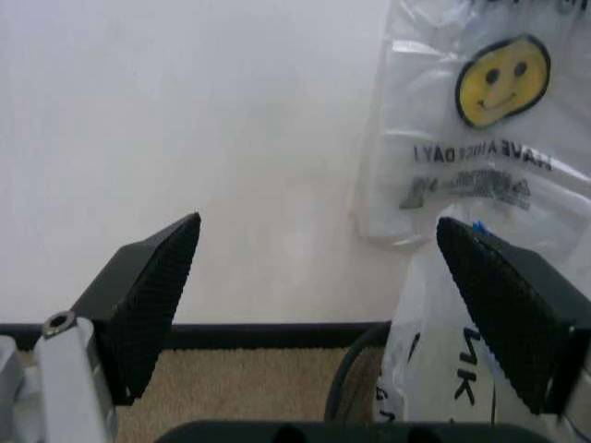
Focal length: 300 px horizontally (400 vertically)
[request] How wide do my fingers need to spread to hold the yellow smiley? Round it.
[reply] 12 centimetres
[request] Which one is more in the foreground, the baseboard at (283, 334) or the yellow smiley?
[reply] The yellow smiley
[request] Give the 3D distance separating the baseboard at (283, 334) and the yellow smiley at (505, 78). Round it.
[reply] 46 centimetres
